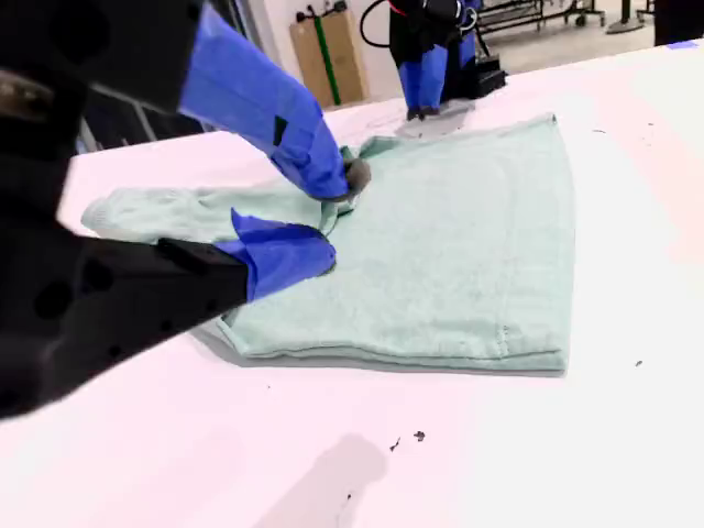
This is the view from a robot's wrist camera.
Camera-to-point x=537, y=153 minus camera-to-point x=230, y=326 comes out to 12.2 centimeters.
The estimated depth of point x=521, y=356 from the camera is 14.1 centimeters.
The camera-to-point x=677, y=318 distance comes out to 14.6 centimeters.
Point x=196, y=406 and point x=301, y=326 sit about 4.4 centimeters from each other.
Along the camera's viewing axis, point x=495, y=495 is 10.7 centimeters out.
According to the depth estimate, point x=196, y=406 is 15.6 centimeters from the camera.
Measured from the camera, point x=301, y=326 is 17.2 centimeters away.
